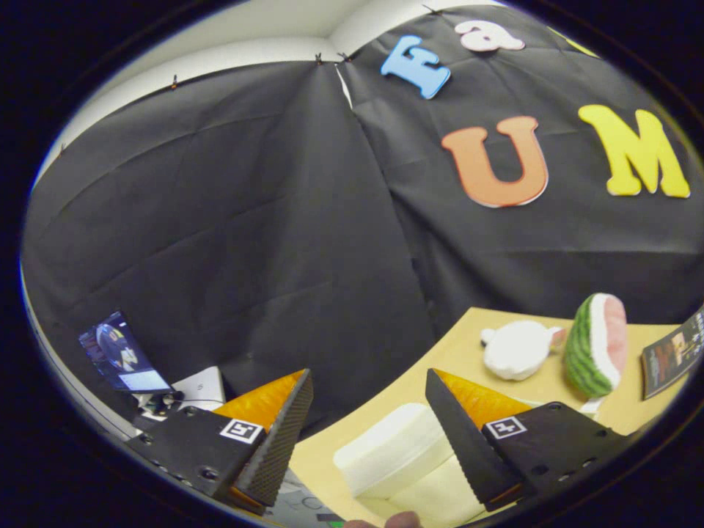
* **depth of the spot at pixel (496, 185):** 23.1 inches.
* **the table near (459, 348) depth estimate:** 22.6 inches.
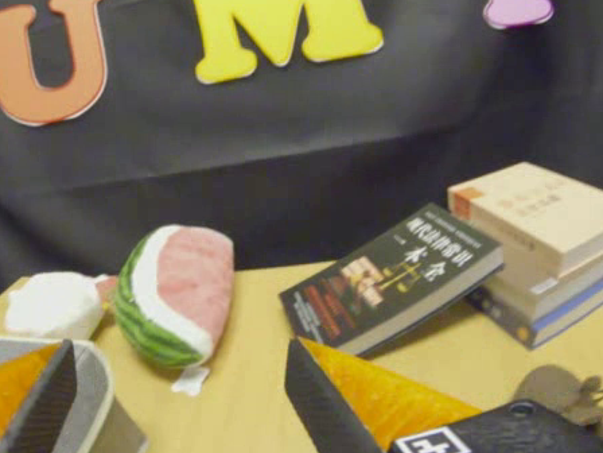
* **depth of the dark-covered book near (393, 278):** 21.3 inches.
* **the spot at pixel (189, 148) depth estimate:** 31.1 inches.
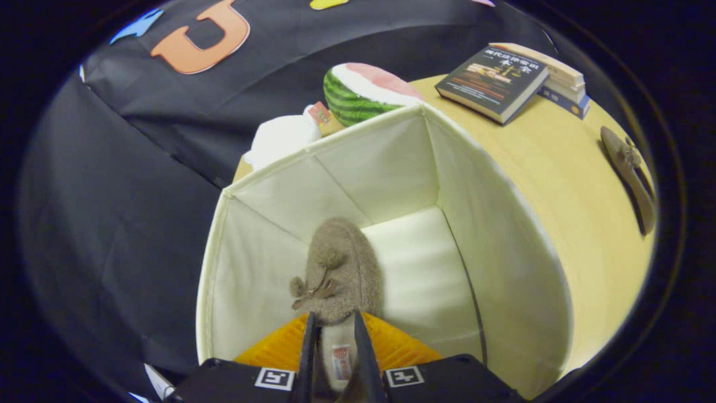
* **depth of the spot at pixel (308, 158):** 6.3 inches.
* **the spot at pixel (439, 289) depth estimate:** 7.3 inches.
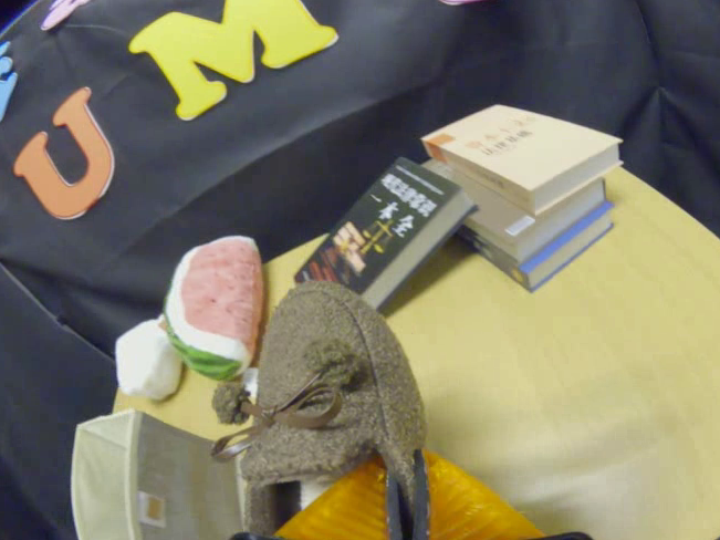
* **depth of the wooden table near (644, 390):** 9.3 inches.
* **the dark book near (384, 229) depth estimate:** 18.2 inches.
